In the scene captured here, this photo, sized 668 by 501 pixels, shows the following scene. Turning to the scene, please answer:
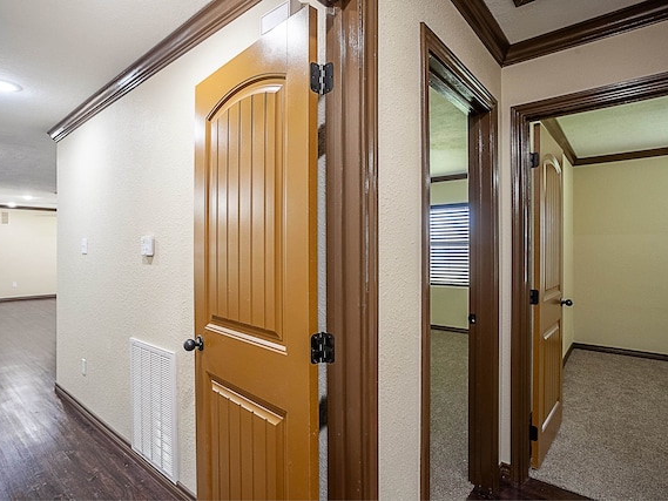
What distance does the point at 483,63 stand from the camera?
1755mm

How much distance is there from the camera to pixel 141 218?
2094mm

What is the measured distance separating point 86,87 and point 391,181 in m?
2.37

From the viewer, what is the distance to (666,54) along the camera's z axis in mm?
1578

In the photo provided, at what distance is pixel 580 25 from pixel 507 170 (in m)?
0.74

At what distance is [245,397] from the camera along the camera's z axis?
1.26 meters

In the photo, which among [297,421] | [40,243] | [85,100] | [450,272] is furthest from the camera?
[40,243]

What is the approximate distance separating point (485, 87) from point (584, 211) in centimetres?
378

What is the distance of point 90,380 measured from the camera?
2.68 metres

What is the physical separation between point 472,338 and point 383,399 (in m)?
1.01

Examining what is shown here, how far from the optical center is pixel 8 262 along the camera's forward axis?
8297 millimetres

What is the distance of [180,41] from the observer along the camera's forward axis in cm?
181

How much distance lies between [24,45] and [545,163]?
2973 millimetres

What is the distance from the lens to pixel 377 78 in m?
1.05

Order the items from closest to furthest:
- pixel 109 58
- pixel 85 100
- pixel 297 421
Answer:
pixel 297 421 → pixel 109 58 → pixel 85 100

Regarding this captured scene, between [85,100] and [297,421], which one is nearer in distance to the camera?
[297,421]

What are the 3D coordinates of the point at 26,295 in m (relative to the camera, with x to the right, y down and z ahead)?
(-7.31, 1.06, 8.65)

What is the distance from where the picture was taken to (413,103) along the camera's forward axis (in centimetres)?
123

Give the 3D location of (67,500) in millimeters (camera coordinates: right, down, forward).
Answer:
(-1368, 1285, 1865)

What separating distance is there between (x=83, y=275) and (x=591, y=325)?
18.5 feet

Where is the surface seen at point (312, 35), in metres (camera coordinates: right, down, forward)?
(-0.06, -0.63, 1.04)

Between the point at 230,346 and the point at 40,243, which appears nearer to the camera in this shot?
the point at 230,346

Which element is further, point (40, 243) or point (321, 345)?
point (40, 243)
